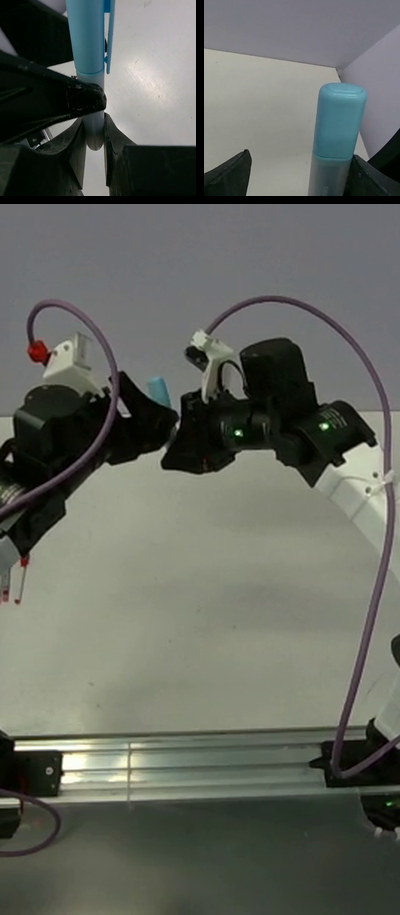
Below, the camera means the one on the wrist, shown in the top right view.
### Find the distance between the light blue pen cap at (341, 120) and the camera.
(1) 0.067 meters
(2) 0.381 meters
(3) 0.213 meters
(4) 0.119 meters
(4) 0.119 meters

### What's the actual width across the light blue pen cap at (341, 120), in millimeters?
23 millimeters

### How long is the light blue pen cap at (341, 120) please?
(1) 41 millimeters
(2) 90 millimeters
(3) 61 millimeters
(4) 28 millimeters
(1) 41 millimeters

